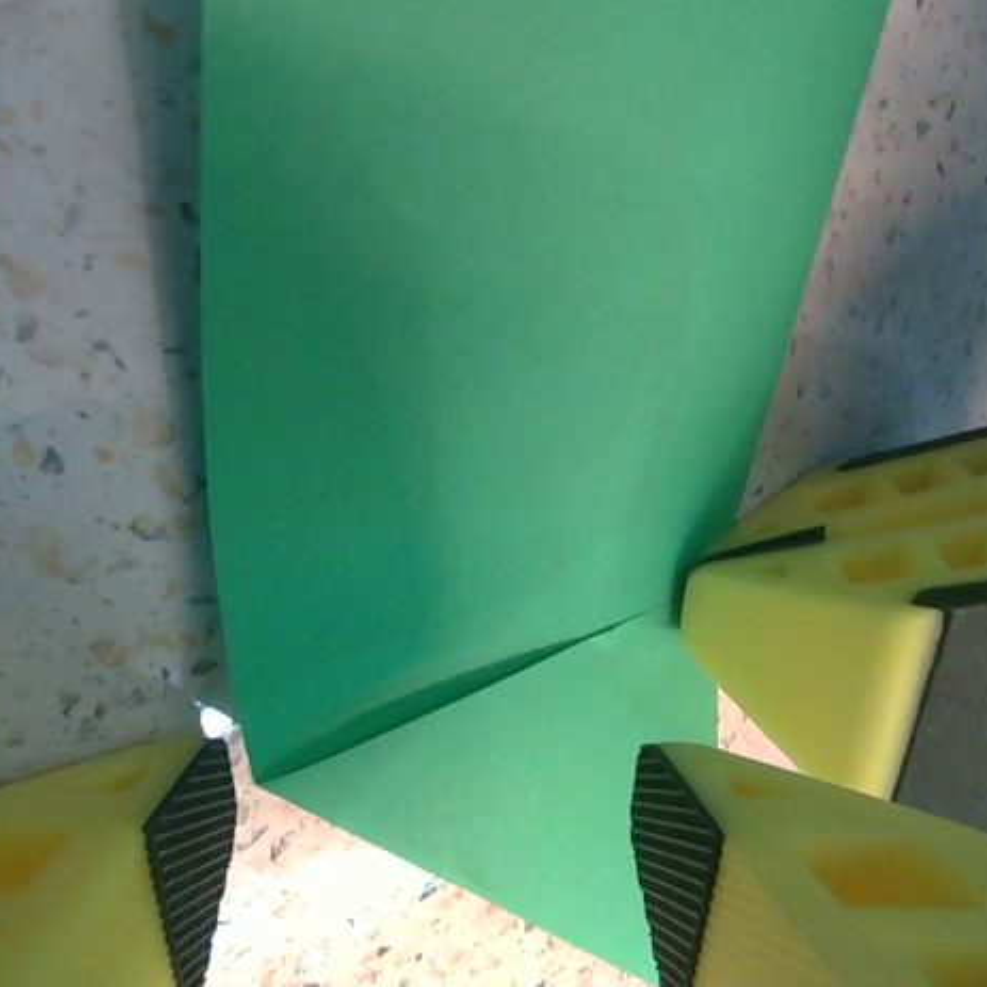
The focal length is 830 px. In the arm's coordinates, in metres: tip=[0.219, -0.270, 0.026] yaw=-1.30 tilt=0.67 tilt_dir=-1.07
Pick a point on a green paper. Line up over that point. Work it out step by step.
Green paper: pixel (519, 197)
Going straight down, the gripper lands at: (365, 719)
Gap right in the picture ~ 0.023 m
Gap up in the picture ~ 0.062 m
Picture right, in the arm's axes = (cos(yaw), sin(yaw)) = (cos(-1.30), sin(-1.30)) = (0.267, -0.964)
Picture up, in the arm's axes = (-sin(yaw), cos(yaw)) = (0.964, 0.267)
Move = gap right * picture right + gap up * picture up = 0.023 * (0.267, -0.964) + 0.062 * (0.964, 0.267) = (0.066, -0.006) m
Target = tip + move = (0.219, -0.270) + (0.066, -0.006) = (0.285, -0.276) m
Distance to move = sqrt(0.066**2 + (-0.006)**2) = 0.066 m
Lined up already (within 0.02 m)? 0.066 >= 0.02, so no
